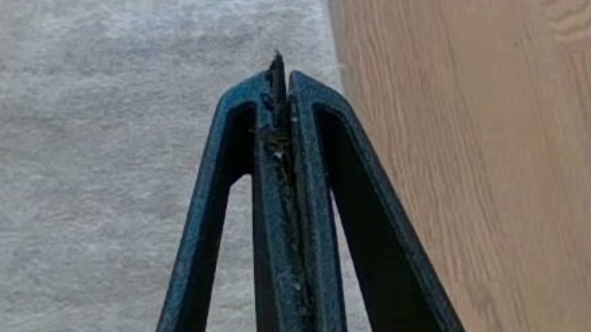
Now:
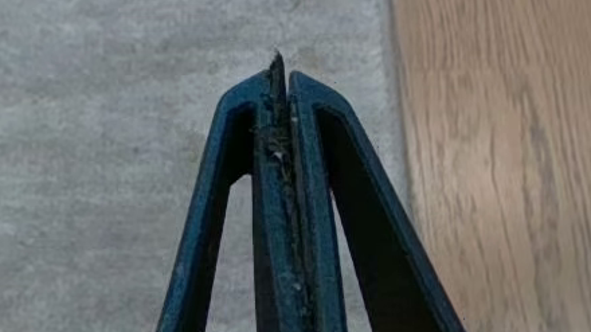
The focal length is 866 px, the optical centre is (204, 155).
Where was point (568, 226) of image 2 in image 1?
out of view
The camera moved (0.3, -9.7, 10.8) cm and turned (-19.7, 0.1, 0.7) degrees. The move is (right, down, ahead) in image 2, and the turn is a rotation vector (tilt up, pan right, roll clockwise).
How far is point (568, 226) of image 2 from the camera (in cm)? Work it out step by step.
In image 1: out of view, so can't triangulate
Estimated depth ≈ 69.9 cm
